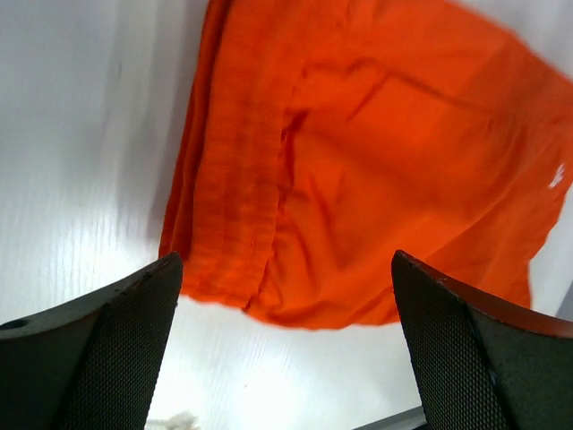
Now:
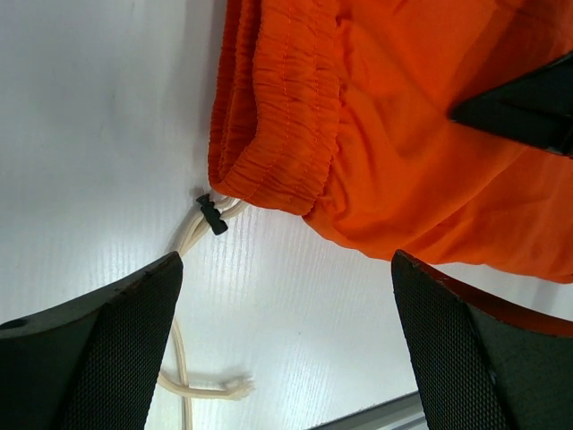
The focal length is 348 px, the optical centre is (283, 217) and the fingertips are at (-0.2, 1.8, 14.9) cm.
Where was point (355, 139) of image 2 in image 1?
[292, 243]
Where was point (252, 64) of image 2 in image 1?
[194, 187]
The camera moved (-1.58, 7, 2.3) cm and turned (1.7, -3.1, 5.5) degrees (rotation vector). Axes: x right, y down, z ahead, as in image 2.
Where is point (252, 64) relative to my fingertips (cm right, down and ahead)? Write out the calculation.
Same point in image 1: (194, 187)
Lens distortion: small
With the camera's turn undone = (194, 187) rotated by (-1.7, 3.1, -5.5) degrees = (212, 205)
Disparity in y = 205 - 64 = 141 px
Pixels from centre = 205 - 217 = -12 px
Depth = (focal length * move down - pixels from centre * move ahead) / disparity = (348 * 7 - (-12) * 2.3) / 141 = (2436 - (-27.6)) / 141 = 2463.6 / 141 = 17.5 cm
Right of the camera = (x - centre x) * depth / focal length = (252 - 283) * 17.5 / 348 = -1.6 cm
Down from the camera = (y - centre y) * depth / focal length = (64 - 217) * 17.5 / 348 = -7.7 cm
Offset = (right, down, depth) - fingertips = (-1.6, -7.7, 17.5) - (-0.2, 1.8, 14.9) = (-1.4, -9.5, 2.6) cm
Between the fingers? no
